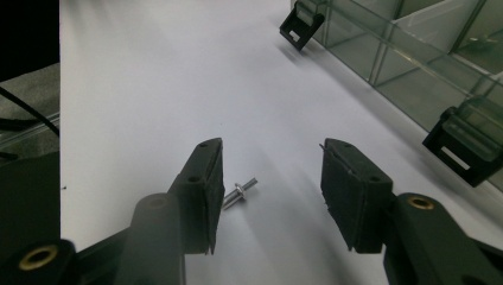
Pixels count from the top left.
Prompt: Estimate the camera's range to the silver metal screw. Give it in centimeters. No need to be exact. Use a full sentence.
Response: The estimated depth of the silver metal screw from the camera is 12 cm.

